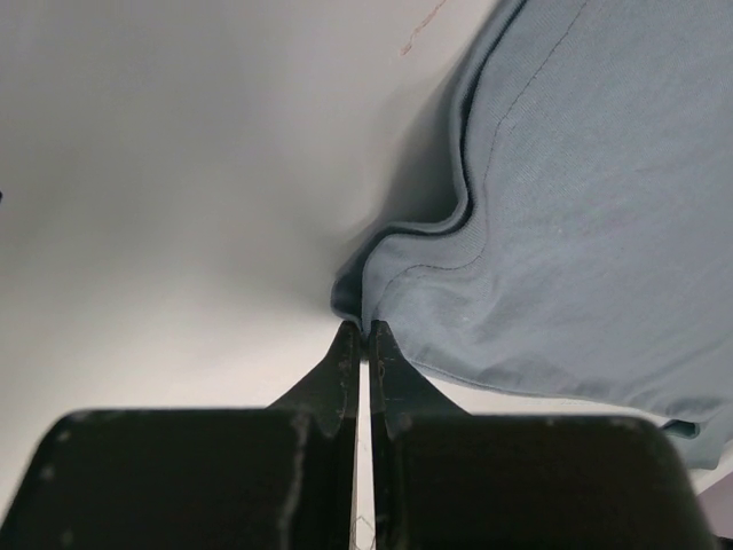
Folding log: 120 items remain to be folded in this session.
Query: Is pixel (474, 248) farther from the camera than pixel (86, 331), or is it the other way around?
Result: pixel (474, 248)
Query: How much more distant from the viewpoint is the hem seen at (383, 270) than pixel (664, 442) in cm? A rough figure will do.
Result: 12 centimeters
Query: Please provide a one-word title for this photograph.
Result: Garment
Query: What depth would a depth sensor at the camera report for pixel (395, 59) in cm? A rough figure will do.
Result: 11 centimeters
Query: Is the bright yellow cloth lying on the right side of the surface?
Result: The cloth is grey, not yellow.
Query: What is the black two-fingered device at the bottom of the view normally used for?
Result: It is normally used for grasping and holding objects.
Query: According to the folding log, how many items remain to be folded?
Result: The log states that 120 items remain to be folded.
